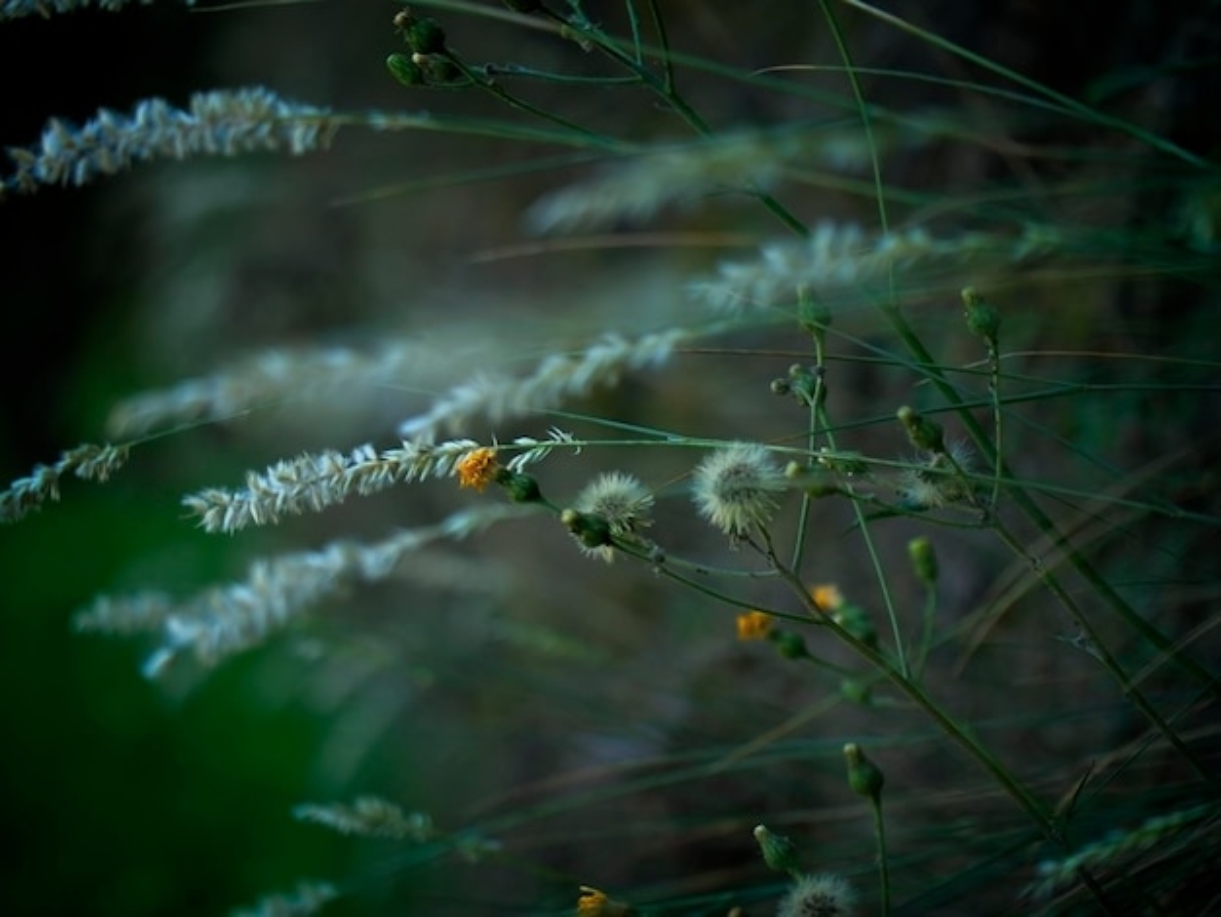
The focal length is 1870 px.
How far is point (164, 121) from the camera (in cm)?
36.0
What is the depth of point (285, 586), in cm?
37.4
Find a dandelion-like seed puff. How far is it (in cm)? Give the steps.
Pixel: (738, 488)
Edge pixels: (712, 523), (765, 449)
Apparent size = √((765 − 712)² + (523 − 449)²) = 91 px
Actual size ≈ 1.4 cm
Distance from the camera = focal length × actual size ÷ apparent size = 1870 × 1.4 ÷ 91 = 28.8 cm
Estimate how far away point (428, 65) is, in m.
0.320
